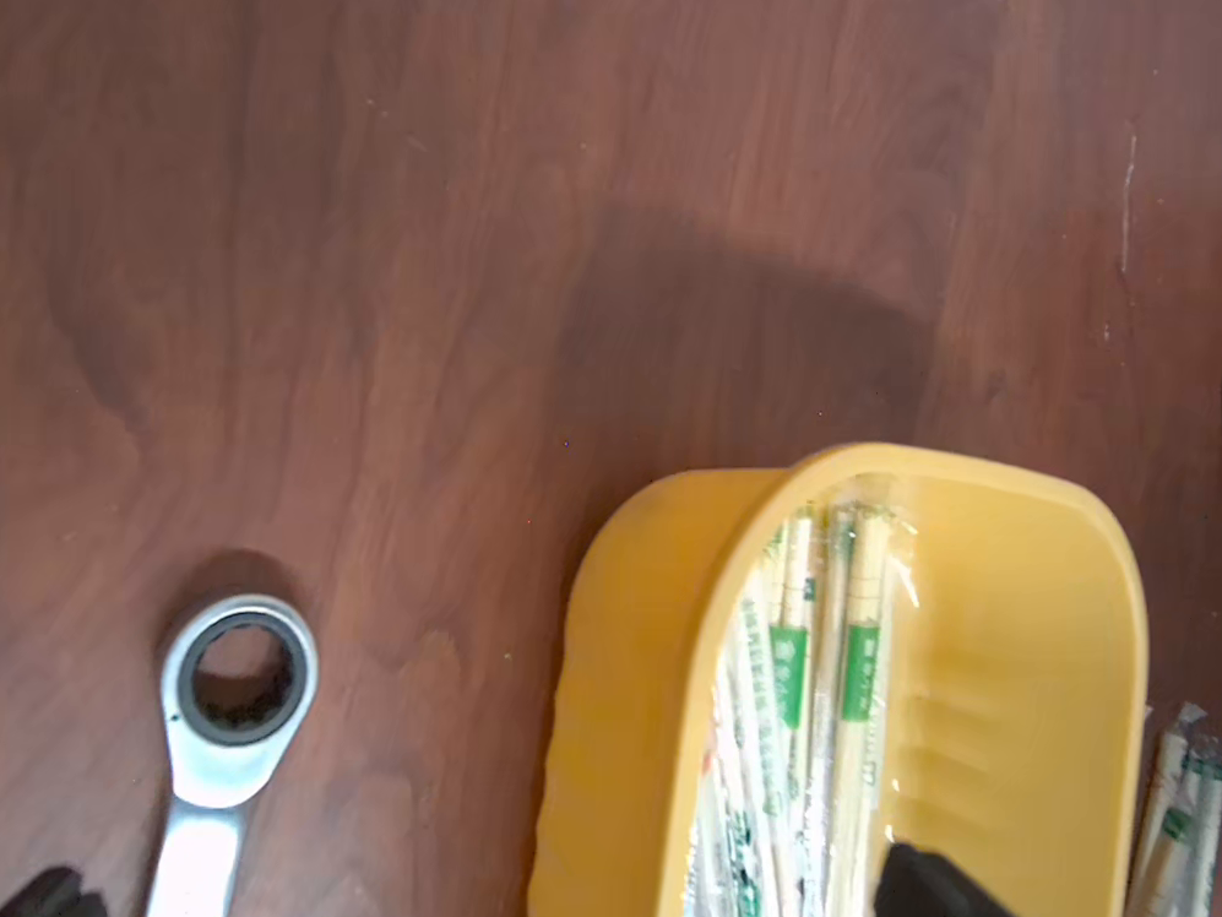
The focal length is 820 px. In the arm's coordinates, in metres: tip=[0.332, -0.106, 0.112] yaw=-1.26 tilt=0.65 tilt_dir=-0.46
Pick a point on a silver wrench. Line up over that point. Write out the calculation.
Silver wrench: at (227, 750)
Going straight down, the gripper lands at: (306, 655)
Offset right in the image ≈ -0.016 m
Offset up in the image ≈ -0.015 m
Image right, in the arm's axes = (cos(yaw), sin(yaw)) = (cos(-1.26), sin(-1.26)) = (0.306, -0.952)
Image up, in the arm's axes = (-sin(yaw), cos(yaw)) = (0.952, 0.306)
Move = offset right × image right + offset up × image up = -0.016 × (0.306, -0.952) + (-0.015) × (0.952, 0.306) = (-0.019, 0.011) m
New position = tip + move = (0.332, -0.106) + (-0.019, 0.011) = (0.313, -0.095) m
Length of the move = √((-0.019)² + 0.011²) = 0.022 m
Lined up already (within 0.02 m)? 0.022 ≥ 0.02, so no
